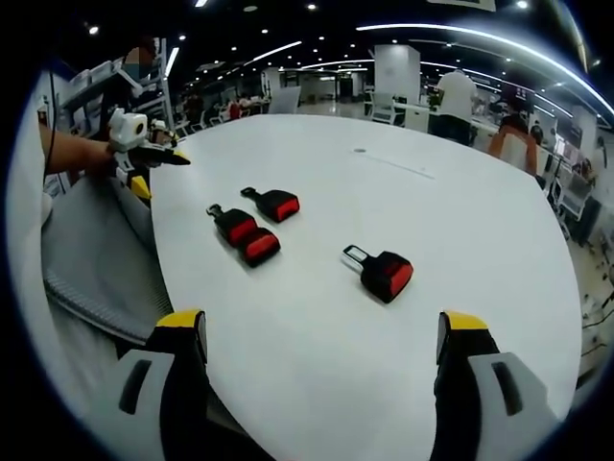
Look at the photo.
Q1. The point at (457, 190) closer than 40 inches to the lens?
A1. yep

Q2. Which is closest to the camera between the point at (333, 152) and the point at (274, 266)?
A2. the point at (274, 266)

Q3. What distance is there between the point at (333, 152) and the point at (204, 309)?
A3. 24.6 inches

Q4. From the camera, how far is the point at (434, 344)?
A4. 6.3 inches

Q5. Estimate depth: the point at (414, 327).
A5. 7.2 inches

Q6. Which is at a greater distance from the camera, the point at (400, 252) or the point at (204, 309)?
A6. the point at (400, 252)

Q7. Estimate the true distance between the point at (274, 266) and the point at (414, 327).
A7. 7.5 inches

